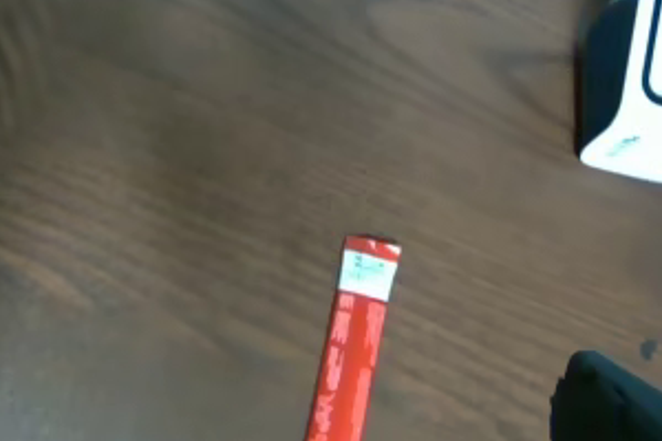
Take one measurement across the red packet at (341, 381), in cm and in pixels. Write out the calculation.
Real size ≈ 3.2 cm
Endpoints: (317, 376), (371, 387)
Size in the image = √((371 - 317)² + (387 - 376)²) = 55 px
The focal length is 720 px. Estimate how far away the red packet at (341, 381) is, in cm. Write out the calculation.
Depth = focal length · real size / size in the image = 720 · 3.2 / 55 = 41.9 cm
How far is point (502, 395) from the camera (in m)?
0.425
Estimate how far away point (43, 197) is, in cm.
40.4
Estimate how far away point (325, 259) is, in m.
0.430
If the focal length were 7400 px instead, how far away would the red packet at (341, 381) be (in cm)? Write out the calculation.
Depth = focal length · real size / size in the image = 7400 · 3.2 / 55 = 430.5 cm
